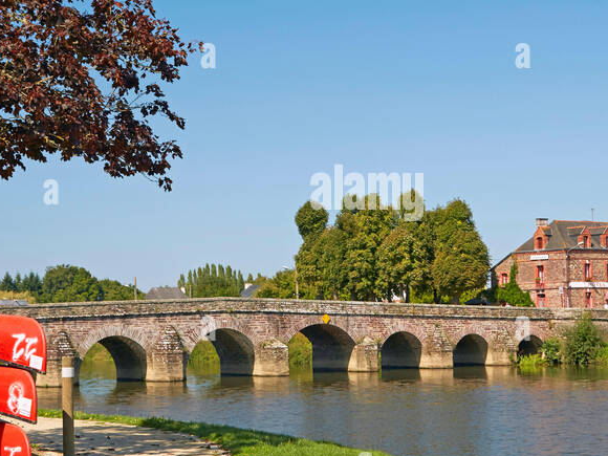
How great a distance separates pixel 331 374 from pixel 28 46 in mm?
49962

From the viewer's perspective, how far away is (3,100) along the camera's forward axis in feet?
52.6

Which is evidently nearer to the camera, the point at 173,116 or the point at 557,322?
the point at 173,116

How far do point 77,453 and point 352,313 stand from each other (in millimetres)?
46788

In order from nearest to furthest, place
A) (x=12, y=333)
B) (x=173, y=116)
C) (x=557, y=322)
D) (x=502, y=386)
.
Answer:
(x=12, y=333) → (x=173, y=116) → (x=502, y=386) → (x=557, y=322)

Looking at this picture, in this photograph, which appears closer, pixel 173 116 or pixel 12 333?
pixel 12 333

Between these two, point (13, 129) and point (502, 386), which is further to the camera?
point (502, 386)

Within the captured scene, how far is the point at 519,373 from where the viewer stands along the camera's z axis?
2462 inches

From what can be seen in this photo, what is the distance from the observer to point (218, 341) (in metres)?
64.8

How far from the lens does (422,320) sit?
219ft

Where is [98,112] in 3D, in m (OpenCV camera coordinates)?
(-3.49, -1.96, 16.73)

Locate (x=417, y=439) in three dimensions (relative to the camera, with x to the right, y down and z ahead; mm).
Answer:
(3702, 6879, 31101)

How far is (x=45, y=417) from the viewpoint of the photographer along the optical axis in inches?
921

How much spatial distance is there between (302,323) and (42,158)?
44.8 m

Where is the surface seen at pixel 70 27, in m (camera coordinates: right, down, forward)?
(-3.80, -3.28, 16.16)

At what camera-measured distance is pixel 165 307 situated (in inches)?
2222

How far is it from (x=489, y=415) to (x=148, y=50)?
25486 mm

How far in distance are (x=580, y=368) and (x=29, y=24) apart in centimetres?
5571

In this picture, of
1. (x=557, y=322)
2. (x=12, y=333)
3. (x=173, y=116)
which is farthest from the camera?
(x=557, y=322)

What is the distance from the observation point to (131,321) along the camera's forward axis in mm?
55055

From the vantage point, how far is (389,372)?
65.6 metres

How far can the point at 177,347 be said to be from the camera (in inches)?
2198

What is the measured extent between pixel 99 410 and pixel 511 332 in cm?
3873
